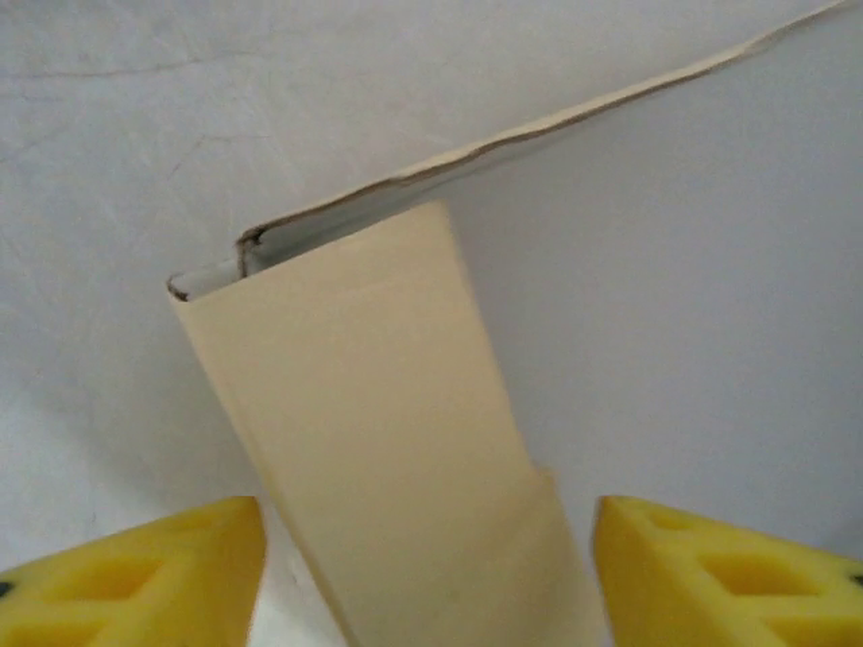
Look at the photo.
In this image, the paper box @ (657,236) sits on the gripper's right.
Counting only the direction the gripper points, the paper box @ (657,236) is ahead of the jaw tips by 2.2 inches.
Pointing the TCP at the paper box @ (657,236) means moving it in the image up.
